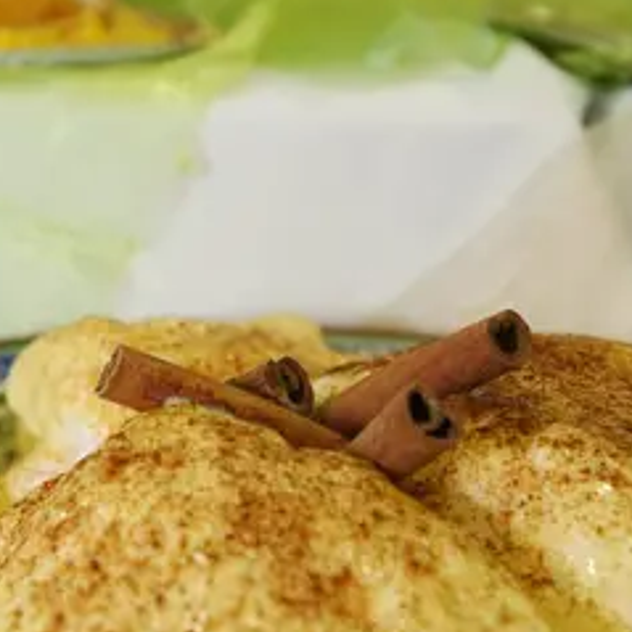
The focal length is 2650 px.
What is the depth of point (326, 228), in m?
0.598
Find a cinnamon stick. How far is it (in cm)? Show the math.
Pixel: (204, 392)
Edge pixels: (104, 368), (342, 440)
Apparent size = √((342 - 104)² + (440 - 368)²) = 249 px
Physical size ≈ 3.8 cm
Depth = focal length × physical size / apparent size = 2650 × 3.8 / 249 = 40.4 cm
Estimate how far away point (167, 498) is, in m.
0.366
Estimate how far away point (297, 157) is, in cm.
59.9
